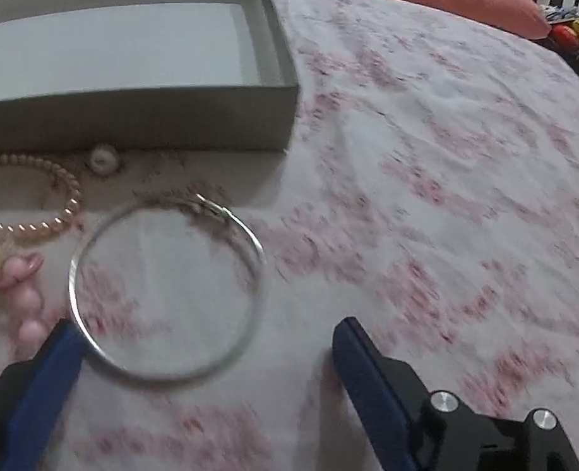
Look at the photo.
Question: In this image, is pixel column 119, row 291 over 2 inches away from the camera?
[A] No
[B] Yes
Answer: [B] Yes

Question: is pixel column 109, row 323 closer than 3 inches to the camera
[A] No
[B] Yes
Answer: [A] No

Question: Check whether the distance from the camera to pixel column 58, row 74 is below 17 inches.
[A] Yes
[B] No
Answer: [A] Yes

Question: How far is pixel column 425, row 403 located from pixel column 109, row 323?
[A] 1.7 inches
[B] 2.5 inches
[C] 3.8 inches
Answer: [C] 3.8 inches

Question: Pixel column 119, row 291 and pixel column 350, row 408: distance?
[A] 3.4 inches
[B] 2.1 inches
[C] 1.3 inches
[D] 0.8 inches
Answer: [A] 3.4 inches

